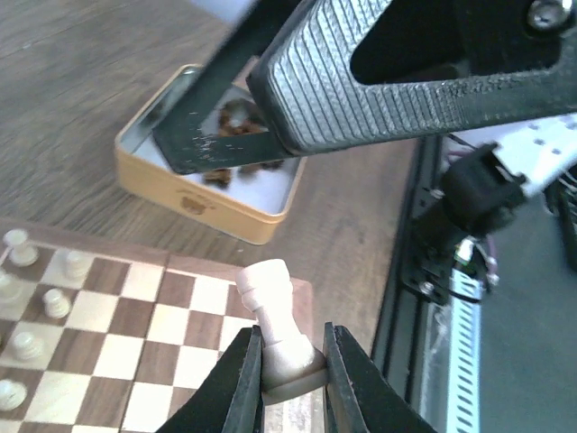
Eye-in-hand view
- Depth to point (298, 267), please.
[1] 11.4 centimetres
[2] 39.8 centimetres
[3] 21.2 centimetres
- 2
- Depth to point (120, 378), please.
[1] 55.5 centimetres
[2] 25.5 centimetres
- 2
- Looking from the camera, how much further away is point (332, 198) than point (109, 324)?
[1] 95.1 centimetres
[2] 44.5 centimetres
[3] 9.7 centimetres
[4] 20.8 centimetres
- 4
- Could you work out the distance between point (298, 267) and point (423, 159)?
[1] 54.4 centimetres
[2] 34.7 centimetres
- 2
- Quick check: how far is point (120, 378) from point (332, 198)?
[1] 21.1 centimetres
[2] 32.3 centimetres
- 2
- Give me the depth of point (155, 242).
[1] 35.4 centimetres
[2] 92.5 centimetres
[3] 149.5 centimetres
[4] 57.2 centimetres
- 1
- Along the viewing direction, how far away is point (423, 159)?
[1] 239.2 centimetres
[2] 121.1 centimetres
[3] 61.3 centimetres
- 3
